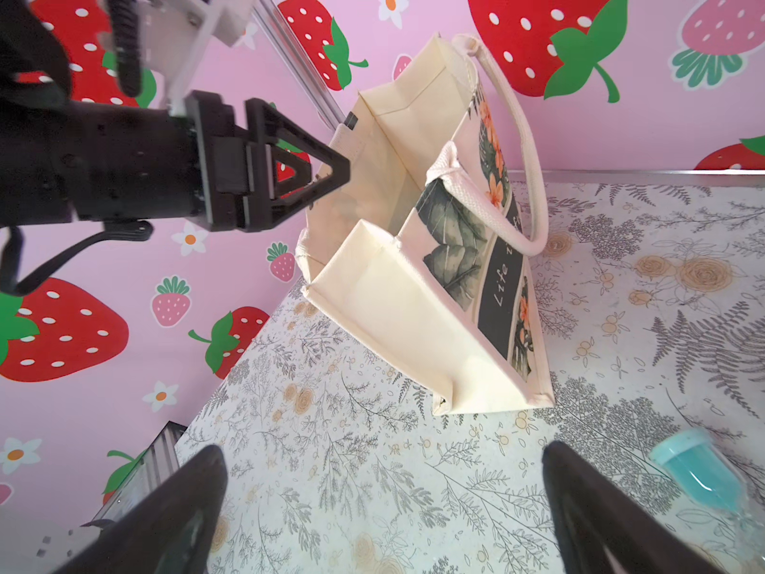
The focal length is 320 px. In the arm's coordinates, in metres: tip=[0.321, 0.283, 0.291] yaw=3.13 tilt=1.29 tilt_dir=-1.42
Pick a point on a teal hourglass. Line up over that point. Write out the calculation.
Teal hourglass: at (696, 472)
Where the gripper would land: (552, 571)
Offset right in the image ≈ 0.119 m
Offset up in the image ≈ 0.044 m
Image right, in the arm's axes = (cos(yaw), sin(yaw)) = (cos(3.13), sin(3.13)) = (-1.000, 0.012)
Image up, in the arm's axes = (-sin(yaw), cos(yaw)) = (-0.012, -1.000)
Move = offset right × image right + offset up × image up = 0.119 × (-1.000, 0.012) + 0.044 × (-0.012, -1.000) = (-0.120, -0.043) m
Target = tip + move = (0.321, 0.283) + (-0.120, -0.043) = (0.201, 0.240) m
Length of the move = √((-0.120)² + (-0.043)²) = 0.127 m
Lined up already (within 0.02 m)? 0.127 ≥ 0.02, so no
